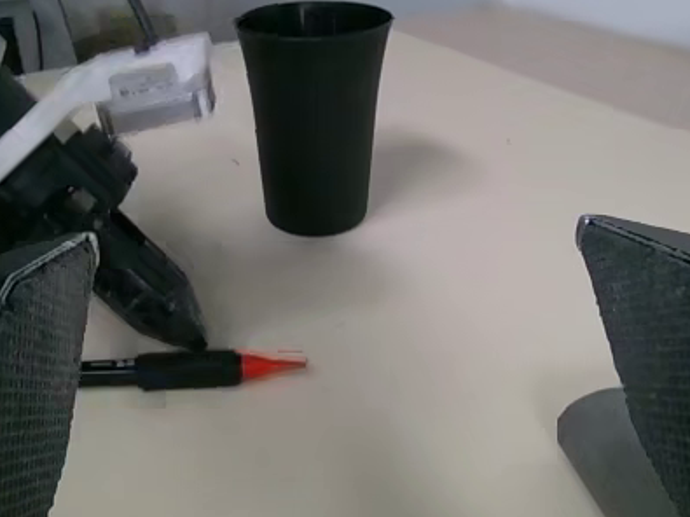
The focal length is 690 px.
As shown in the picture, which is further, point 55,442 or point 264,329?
point 264,329

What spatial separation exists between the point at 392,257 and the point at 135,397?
156 mm

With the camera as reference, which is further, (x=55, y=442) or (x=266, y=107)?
(x=266, y=107)

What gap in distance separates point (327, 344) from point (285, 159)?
98 mm

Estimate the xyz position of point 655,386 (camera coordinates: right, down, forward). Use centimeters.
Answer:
(3.7, 1.5, 8.8)

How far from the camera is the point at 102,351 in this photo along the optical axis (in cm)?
30.5

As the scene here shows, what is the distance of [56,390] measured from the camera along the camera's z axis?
0.266 ft

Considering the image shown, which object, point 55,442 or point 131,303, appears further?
point 131,303

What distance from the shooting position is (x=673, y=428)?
0.084 m

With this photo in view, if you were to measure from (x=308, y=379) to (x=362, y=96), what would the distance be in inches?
5.58

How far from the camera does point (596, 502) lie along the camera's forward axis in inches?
9.49

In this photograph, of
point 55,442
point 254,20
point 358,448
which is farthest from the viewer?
point 254,20

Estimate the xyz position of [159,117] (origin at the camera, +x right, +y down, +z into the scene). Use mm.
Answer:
(-71, -54, 255)

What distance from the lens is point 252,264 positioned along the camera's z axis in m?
0.368

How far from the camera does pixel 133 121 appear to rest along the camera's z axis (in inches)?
9.97

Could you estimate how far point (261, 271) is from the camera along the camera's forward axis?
36.3 cm

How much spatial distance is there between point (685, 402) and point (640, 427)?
0.040 ft

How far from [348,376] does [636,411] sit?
206 mm

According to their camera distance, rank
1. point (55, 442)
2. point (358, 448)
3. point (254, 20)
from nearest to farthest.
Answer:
point (55, 442), point (358, 448), point (254, 20)

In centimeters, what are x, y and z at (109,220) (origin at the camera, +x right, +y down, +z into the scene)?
(-9.3, -1.5, 26.3)

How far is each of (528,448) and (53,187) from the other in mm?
197

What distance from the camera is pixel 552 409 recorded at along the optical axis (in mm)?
277

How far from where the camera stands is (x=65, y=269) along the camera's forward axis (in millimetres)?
87
